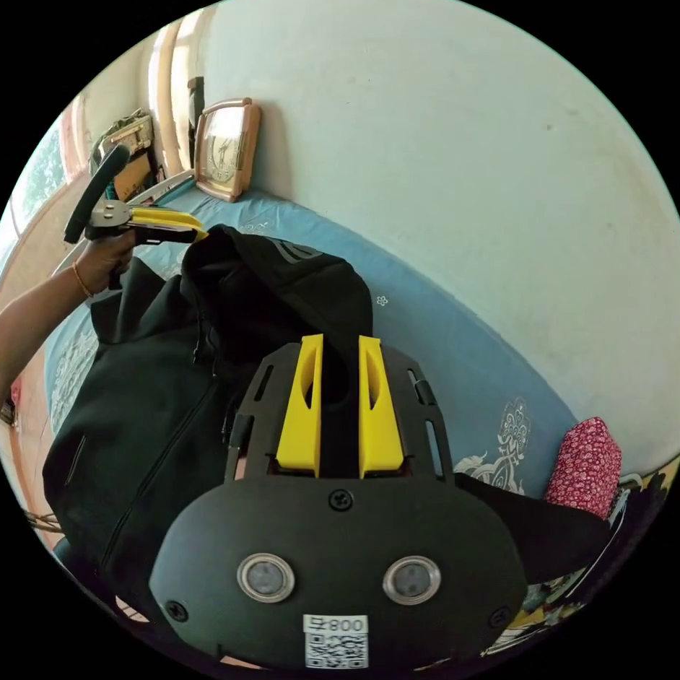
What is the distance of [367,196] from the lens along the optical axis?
1.271ft

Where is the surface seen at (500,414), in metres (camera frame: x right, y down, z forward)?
(0.304, 0.139, 0.296)

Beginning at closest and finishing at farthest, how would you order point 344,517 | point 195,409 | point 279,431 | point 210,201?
point 344,517 → point 279,431 → point 195,409 → point 210,201

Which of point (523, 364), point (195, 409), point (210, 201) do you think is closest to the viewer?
point (195, 409)

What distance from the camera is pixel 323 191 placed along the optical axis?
0.44 metres

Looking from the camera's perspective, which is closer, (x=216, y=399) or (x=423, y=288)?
(x=216, y=399)

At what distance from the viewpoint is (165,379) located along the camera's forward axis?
24.4cm

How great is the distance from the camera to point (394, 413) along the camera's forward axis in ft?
0.24

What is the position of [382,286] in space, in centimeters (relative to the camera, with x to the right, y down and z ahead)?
(8.4, -10.5, 39.1)

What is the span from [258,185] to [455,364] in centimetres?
74.9

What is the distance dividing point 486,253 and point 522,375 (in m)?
0.28

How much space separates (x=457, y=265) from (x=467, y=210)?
0.390ft

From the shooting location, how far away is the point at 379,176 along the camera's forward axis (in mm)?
336

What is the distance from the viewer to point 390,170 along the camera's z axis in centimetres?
31.3

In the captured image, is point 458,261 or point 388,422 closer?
point 388,422

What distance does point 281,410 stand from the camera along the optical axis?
7.4cm

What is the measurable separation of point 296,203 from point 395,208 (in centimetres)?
30.6

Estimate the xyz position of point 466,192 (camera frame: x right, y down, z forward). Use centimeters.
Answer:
(21.7, -25.7, 25.6)

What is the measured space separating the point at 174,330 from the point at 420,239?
0.51m

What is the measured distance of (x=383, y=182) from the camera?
34.1 cm

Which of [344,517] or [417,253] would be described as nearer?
[344,517]

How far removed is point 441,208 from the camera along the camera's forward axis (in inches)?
12.13

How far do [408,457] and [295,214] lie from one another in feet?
1.92
